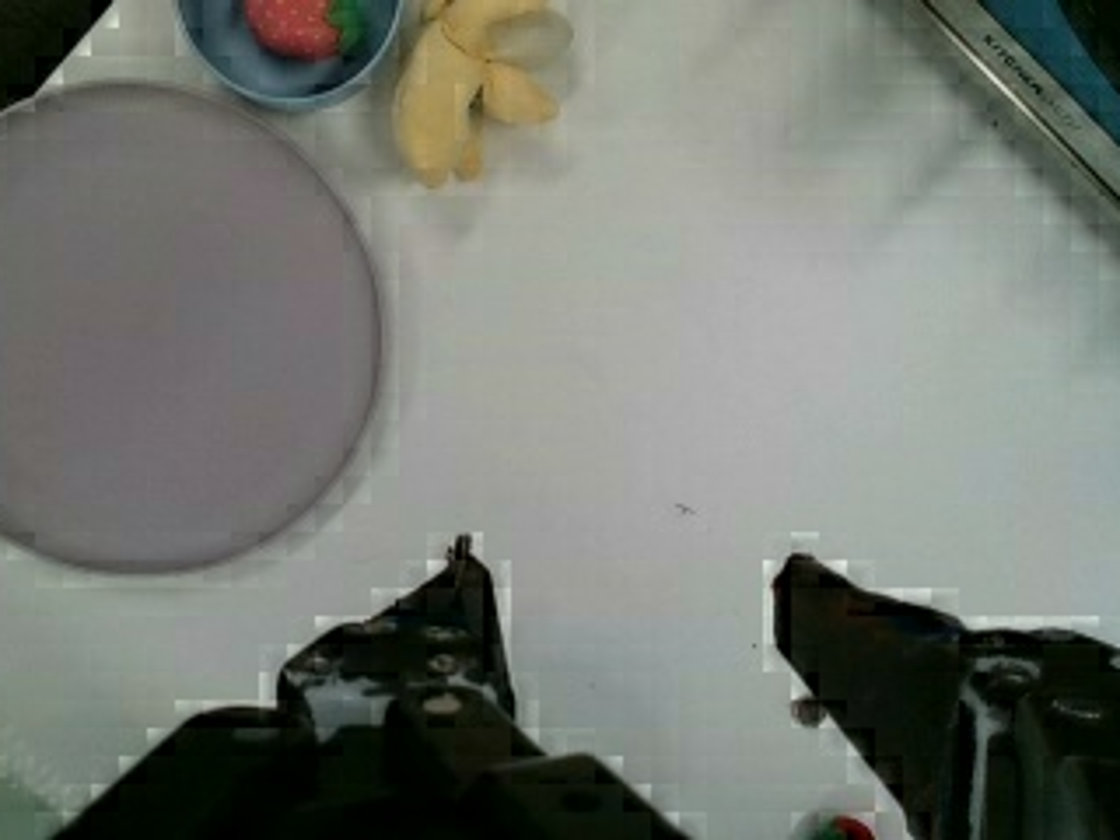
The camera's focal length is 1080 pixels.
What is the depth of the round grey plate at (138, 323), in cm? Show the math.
Real size ≈ 23.7 cm
Edges: (134, 85), (134, 572)
Apparent size = 572 - 85 = 487 px
Depth = focal length · real size / apparent size = 1080 · 23.7 / 487 = 52.6 cm
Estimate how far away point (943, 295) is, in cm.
56.3
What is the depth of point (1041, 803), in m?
0.104
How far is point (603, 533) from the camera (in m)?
0.559
